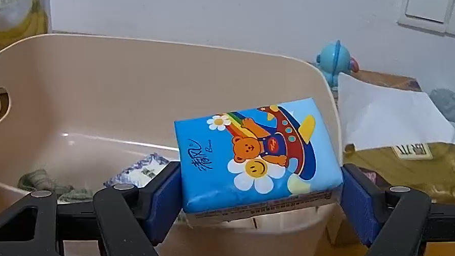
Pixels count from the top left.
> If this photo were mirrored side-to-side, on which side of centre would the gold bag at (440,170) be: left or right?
left
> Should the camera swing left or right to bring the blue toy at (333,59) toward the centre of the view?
right
